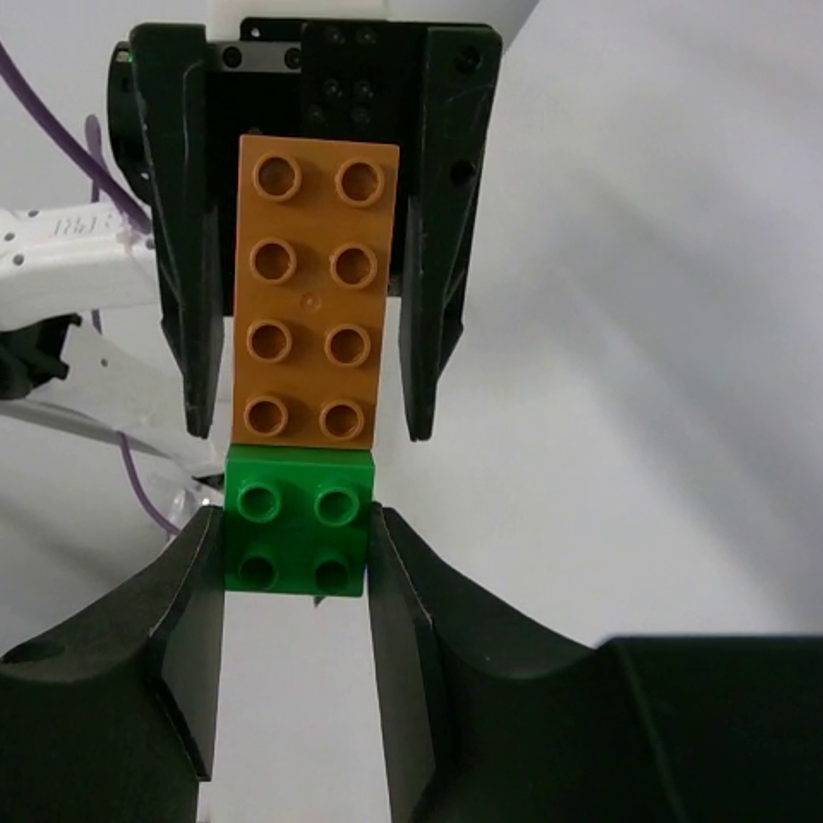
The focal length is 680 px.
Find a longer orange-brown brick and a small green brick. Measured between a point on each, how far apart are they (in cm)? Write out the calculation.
Longer orange-brown brick: at (318, 292), depth: about 14.0 cm
Small green brick: at (297, 540), depth: about 14.0 cm
Gap across the image: about 5.2 cm
Depth gap = 14.0 - 14.0 = 0.0 cm
Total distance = sqrt(gap across the image^2 + depth gap^2) = sqrt(5.2^2 + 0.0^2) = 5.2 cm
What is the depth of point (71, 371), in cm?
50.1
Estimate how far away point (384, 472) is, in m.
0.676
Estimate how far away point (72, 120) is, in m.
0.754
